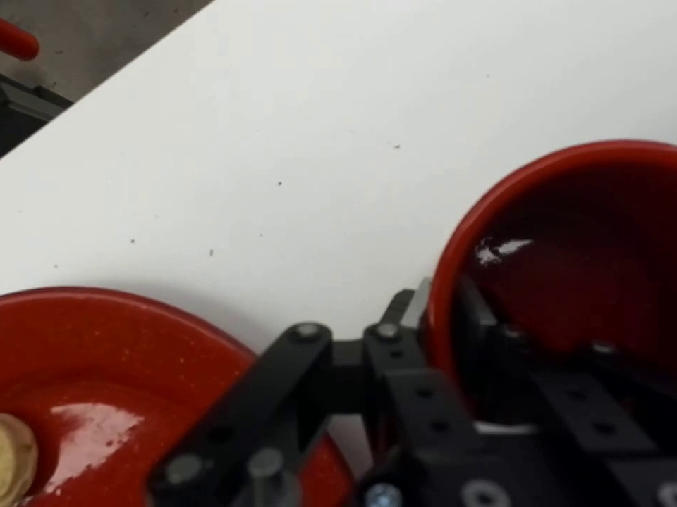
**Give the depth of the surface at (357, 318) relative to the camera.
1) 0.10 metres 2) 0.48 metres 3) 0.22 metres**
3)

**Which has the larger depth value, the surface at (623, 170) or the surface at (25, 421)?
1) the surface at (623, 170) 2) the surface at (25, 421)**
2)

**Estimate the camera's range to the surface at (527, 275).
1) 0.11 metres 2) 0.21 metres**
2)

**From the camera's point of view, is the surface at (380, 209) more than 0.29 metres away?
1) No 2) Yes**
1)

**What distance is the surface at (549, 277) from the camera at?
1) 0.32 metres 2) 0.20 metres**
2)

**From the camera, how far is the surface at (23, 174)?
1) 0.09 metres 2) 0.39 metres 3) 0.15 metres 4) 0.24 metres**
4)

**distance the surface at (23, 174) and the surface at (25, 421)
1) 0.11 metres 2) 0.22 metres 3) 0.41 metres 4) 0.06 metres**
1)

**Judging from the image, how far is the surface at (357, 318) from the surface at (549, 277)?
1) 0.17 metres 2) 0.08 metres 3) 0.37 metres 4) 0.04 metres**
2)

